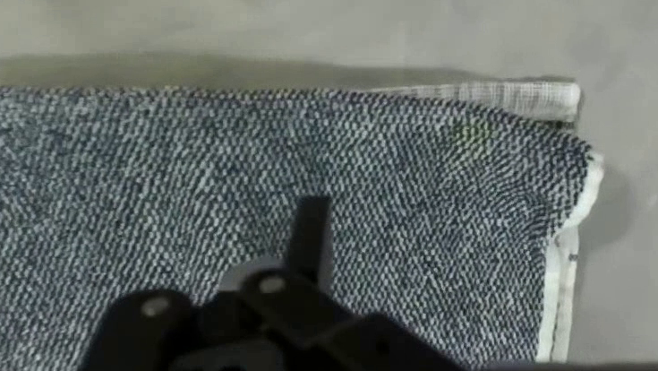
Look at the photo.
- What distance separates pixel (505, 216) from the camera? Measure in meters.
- 0.293 m
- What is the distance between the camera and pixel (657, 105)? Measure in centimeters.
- 30.3 cm
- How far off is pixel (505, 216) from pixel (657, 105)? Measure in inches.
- 3.7 in
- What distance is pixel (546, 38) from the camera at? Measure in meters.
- 0.285 m
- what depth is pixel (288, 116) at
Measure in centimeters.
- 26.0 cm
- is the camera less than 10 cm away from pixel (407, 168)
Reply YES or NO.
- NO
